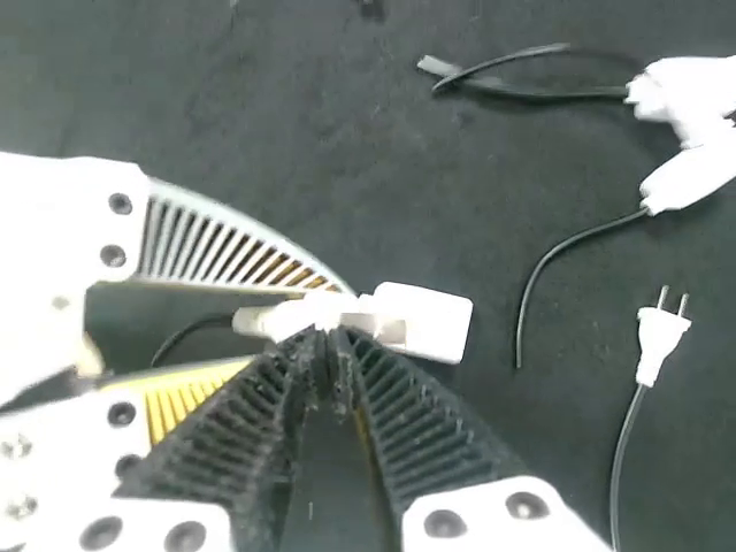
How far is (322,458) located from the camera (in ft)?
0.878

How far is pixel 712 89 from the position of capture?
287 millimetres

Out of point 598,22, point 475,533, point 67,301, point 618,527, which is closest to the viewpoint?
point 475,533

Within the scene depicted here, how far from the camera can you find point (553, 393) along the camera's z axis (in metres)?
0.286

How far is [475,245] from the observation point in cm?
29.1

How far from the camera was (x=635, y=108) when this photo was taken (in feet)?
1.017

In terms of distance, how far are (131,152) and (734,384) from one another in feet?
1.178

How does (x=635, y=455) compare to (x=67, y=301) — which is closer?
(x=67, y=301)

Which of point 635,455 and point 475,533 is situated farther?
point 635,455

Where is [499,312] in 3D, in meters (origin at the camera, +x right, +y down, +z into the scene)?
(0.076, 0.024, 0.288)

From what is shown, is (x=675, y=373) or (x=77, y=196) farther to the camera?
(x=675, y=373)

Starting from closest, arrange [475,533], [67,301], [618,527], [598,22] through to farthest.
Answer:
[475,533] → [67,301] → [618,527] → [598,22]

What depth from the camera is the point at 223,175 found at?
280 millimetres

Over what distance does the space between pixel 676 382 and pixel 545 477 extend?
0.094 meters

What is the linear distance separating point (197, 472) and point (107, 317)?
0.208 m

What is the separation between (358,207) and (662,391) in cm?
19.9

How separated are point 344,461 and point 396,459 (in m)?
0.194

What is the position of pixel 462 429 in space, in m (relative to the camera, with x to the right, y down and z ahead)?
(0.018, 0.028, 0.090)

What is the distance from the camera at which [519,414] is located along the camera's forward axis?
28.2cm

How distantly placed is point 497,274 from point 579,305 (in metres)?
0.050

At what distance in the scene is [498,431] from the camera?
280 mm

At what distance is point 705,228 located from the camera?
30.9cm

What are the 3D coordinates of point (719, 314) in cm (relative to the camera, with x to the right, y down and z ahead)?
(20.7, 2.6, 30.3)
